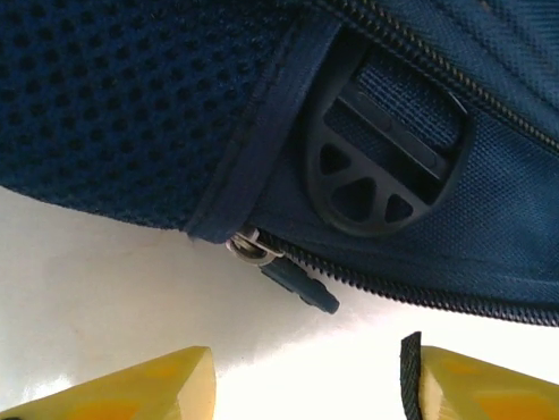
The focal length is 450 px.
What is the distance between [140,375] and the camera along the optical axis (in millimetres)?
79

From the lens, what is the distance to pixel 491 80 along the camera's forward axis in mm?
76

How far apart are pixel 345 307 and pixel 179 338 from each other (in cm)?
4.4

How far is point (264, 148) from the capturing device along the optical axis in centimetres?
7.5

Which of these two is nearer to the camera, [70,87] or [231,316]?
[70,87]

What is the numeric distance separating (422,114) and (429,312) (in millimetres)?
69

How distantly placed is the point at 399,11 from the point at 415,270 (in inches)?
1.94

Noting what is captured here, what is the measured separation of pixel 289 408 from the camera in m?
0.120

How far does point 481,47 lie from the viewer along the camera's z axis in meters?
0.073

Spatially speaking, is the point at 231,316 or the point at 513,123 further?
the point at 231,316

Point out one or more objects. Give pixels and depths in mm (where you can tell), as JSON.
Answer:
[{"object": "black buckle", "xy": [382, 164], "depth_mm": 81}, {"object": "mesh panel", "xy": [76, 67]}]

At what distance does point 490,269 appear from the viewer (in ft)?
0.302

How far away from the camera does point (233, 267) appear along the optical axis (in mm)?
112

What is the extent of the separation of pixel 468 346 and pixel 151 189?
4.25 inches

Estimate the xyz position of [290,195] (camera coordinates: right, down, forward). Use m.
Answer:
(0.002, -0.003, 0.081)

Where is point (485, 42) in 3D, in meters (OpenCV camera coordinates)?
(0.035, -0.028, 0.073)

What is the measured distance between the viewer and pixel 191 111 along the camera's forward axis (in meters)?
0.072
